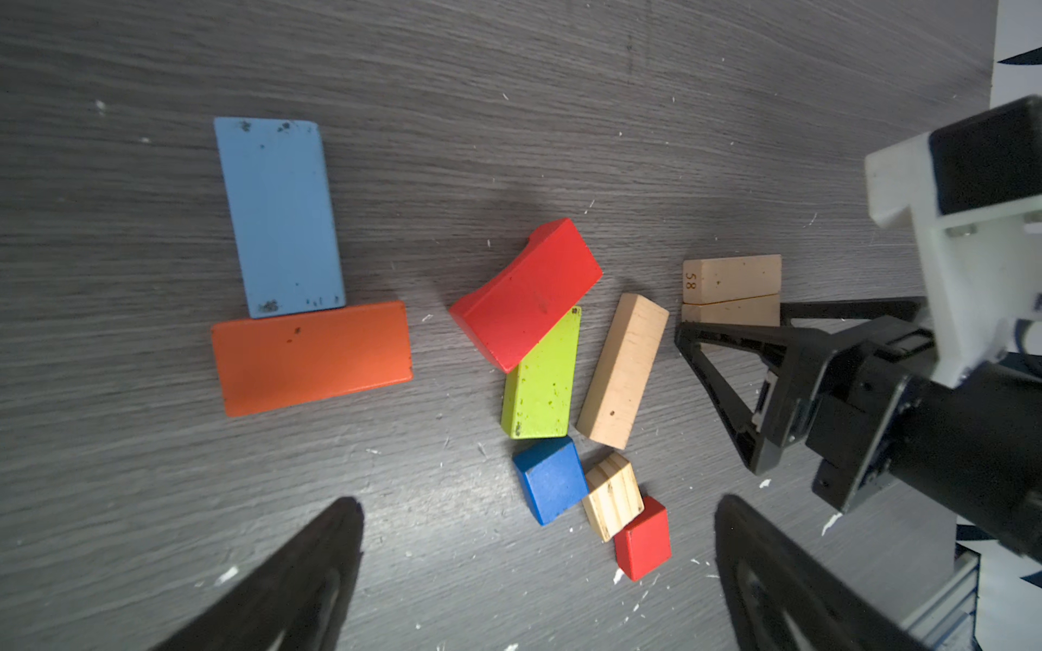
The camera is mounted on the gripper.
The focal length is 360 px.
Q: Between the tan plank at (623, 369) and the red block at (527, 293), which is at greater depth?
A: The more distant is the tan plank.
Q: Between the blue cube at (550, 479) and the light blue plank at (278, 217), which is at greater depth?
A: The more distant is the blue cube.
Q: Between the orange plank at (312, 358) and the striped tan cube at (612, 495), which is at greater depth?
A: The more distant is the striped tan cube.
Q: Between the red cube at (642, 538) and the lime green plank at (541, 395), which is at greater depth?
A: The more distant is the red cube.
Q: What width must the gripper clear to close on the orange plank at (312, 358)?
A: Around 1.2 inches, I'd say.
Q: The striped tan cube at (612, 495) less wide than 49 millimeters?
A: Yes.
